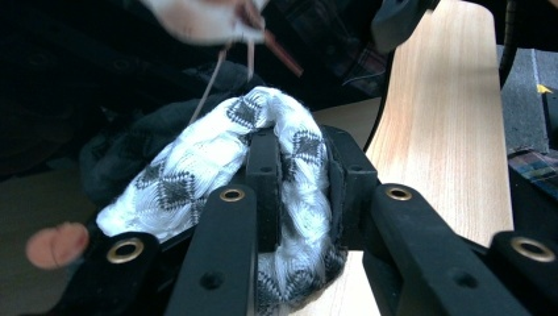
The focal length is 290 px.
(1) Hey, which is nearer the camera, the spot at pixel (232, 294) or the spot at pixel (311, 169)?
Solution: the spot at pixel (232, 294)
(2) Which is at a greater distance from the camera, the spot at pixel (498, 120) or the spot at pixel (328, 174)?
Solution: the spot at pixel (498, 120)
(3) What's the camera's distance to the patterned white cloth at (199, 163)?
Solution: 8.4 cm
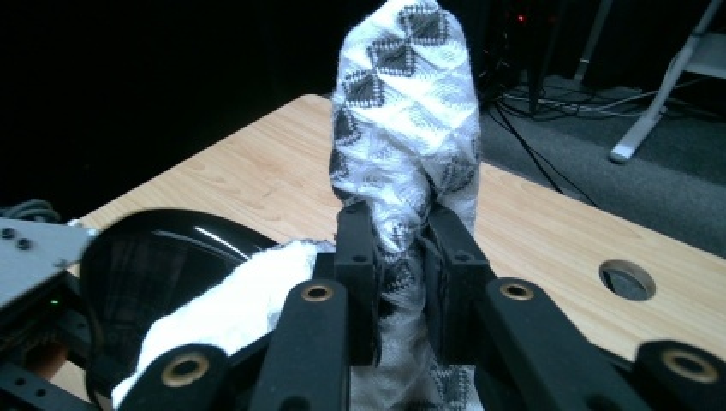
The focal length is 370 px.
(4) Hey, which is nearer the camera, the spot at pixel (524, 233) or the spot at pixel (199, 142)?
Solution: the spot at pixel (524, 233)
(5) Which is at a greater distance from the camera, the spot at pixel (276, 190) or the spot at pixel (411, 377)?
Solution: the spot at pixel (276, 190)
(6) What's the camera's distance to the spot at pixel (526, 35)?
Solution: 187.7 cm
